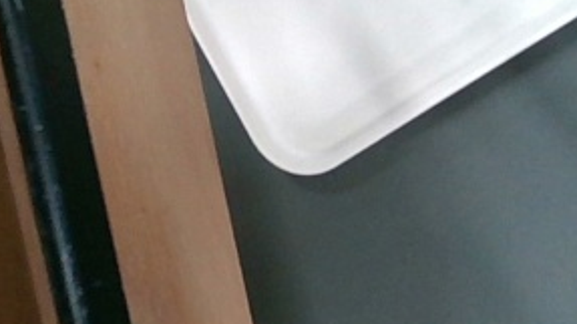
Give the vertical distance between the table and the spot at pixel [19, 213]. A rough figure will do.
About 25 cm.

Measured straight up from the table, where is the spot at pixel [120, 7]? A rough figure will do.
About 19 cm.

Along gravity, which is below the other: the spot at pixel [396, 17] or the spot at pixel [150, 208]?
The spot at pixel [396, 17].

